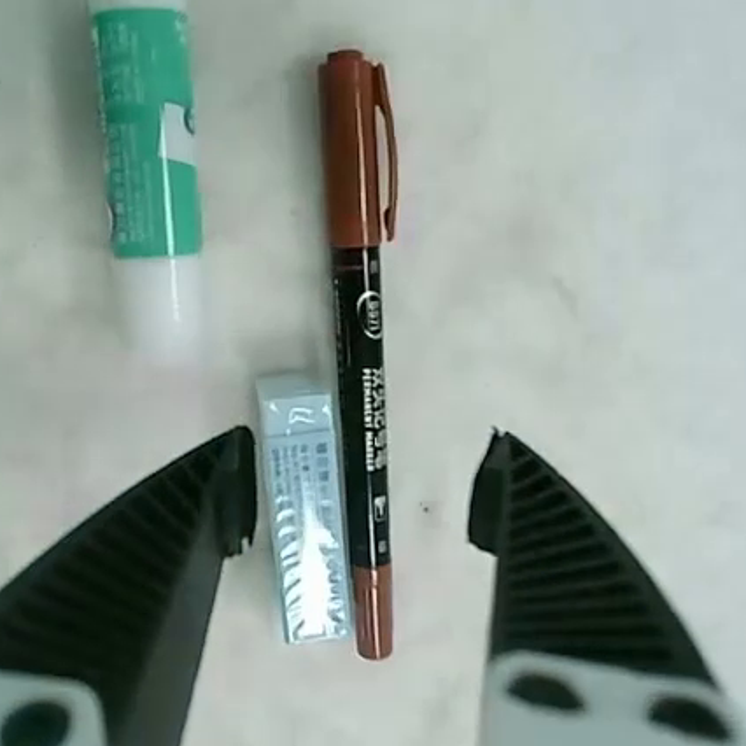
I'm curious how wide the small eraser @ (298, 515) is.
Roughly 16mm.
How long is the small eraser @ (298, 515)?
Roughly 61mm.
